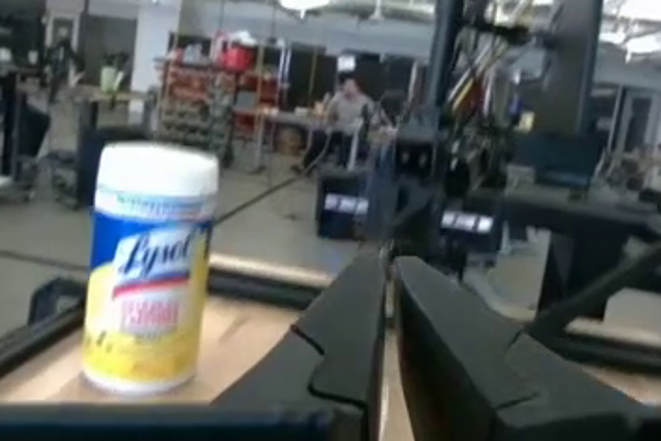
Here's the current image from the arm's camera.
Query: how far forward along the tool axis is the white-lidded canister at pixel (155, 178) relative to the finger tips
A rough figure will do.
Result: 39 cm.
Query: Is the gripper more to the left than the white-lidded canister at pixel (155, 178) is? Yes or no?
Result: No.
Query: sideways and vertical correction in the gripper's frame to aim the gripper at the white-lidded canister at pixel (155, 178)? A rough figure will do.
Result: 16 cm left / 12 cm down.
